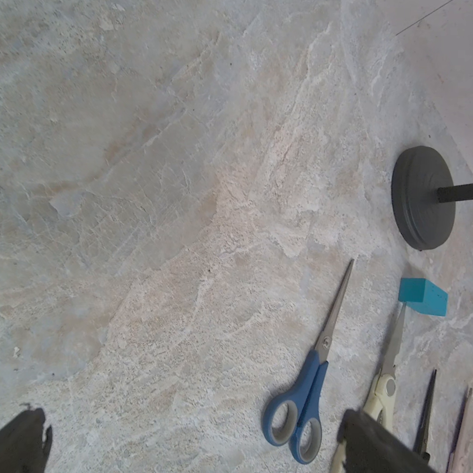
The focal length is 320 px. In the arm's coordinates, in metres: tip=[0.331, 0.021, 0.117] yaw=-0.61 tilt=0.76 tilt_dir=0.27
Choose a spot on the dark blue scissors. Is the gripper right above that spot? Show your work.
Dark blue scissors: pixel (300, 398)
Where the gripper would land: (101, 348)
Error right in the image: about 0.155 m
Error up in the image: about -0.053 m
Image right, in the arm's axes = (cos(yaw), sin(yaw)) = (cos(-0.61), sin(-0.61)) = (0.820, -0.573)
Image up, in the arm's axes = (-sin(yaw), cos(yaw)) = (0.573, 0.820)
Move = error right * image right + error up * image up = 0.155 * (0.820, -0.573) + (-0.053) * (0.573, 0.820) = (0.097, -0.132) m
New position = tip + move = (0.331, 0.021) + (0.097, -0.132) = (0.428, -0.111) m
Distance to move = sqrt(0.097^2 + (-0.132)^2) = 0.164 m
Lined up (within 0.02 m)? 0.164 >= 0.02, so no
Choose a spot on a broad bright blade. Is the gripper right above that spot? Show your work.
Broad bright blade: pixel (392, 351)
Where the gripper would land: (101, 348)
Error right in the image: about 0.288 m
Error up in the image: about -0.034 m
Image right, in the arm's axes = (cos(yaw), sin(yaw)) = (cos(-0.61), sin(-0.61)) = (0.820, -0.573)
Image up, in the arm's axes = (-sin(yaw), cos(yaw)) = (0.573, 0.820)
Move = error right * image right + error up * image up = 0.288 * (0.820, -0.573) + (-0.034) * (0.573, 0.820) = (0.217, -0.193) m
New position = tip + move = (0.331, 0.021) + (0.217, -0.193) = (0.548, -0.172) m
Distance to move = sqrt(0.217^2 + (-0.193)^2) = 0.290 m
Lined up (within 0.02 m)? 0.290 >= 0.02, so no
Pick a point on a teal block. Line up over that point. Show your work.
Teal block: pixel (421, 294)
Where the gripper would land: (101, 348)
Error right in the image: about 0.317 m
Error up in the image: about 0.020 m
Image right, in the arm's axes = (cos(yaw), sin(yaw)) = (cos(-0.61), sin(-0.61)) = (0.820, -0.573)
Image up, in the arm's axes = (-sin(yaw), cos(yaw)) = (0.573, 0.820)
Move = error right * image right + error up * image up = 0.317 * (0.820, -0.573) + 0.020 * (0.573, 0.820) = (0.271, -0.165) m
New position = tip + move = (0.331, 0.021) + (0.271, -0.165) = (0.602, -0.144) m
Distance to move = sqrt(0.271^2 + (-0.165)^2) = 0.317 m
Lined up before the move (within 0.02 m)? 0.317 >= 0.02, so no
